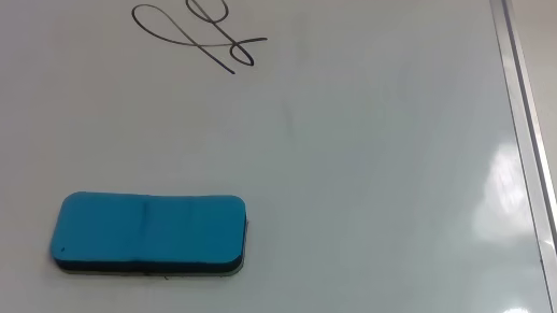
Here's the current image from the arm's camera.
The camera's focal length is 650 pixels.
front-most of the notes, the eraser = eraser
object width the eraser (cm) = 4.8
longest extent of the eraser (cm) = 10.9
